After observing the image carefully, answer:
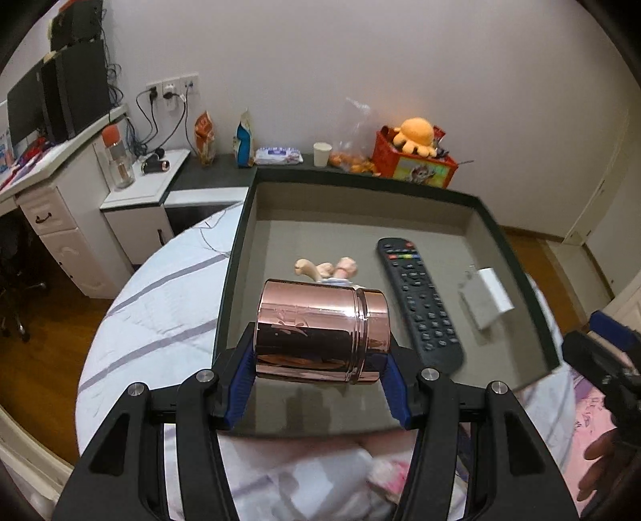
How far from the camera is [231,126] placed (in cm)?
88.3

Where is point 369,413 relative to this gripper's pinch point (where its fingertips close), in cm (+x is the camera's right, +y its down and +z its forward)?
(4.0, 7.4, 2.2)

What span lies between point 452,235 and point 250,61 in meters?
0.928

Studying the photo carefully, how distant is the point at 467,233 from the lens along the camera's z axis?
0.943 ft

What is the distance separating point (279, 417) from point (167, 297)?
0.459ft

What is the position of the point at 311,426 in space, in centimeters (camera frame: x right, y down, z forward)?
(-0.2, 11.2, 14.4)

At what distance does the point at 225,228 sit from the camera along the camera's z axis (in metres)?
0.255

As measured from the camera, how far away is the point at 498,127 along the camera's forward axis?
2.935 ft

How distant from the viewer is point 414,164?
86.1 cm

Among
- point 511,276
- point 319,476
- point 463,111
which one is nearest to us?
point 319,476

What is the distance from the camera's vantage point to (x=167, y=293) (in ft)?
0.638

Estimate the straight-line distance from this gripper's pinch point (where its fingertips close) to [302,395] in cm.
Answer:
6.5

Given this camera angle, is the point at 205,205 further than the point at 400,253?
Yes

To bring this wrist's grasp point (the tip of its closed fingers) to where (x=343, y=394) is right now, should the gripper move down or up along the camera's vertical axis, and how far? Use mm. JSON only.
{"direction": "down", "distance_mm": 60}

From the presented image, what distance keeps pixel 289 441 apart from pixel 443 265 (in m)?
0.238

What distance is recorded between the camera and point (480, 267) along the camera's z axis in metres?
0.257

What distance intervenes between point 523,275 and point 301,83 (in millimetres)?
963

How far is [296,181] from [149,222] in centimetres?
79.1

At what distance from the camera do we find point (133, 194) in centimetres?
70.3

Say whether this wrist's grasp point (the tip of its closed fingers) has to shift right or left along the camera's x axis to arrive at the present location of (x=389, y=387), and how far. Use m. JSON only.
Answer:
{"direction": "right", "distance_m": 0.029}

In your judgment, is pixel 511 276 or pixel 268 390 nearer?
pixel 268 390

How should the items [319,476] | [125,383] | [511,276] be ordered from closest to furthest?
[319,476] → [125,383] → [511,276]

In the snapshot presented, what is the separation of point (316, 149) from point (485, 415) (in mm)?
999

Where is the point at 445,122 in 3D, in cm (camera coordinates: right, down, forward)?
(62.2, -67.2, 90.8)

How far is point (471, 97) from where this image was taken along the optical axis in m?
0.791

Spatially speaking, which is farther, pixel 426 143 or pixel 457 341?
pixel 426 143

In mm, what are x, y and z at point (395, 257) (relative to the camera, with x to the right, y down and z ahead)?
(79, -6, 232)
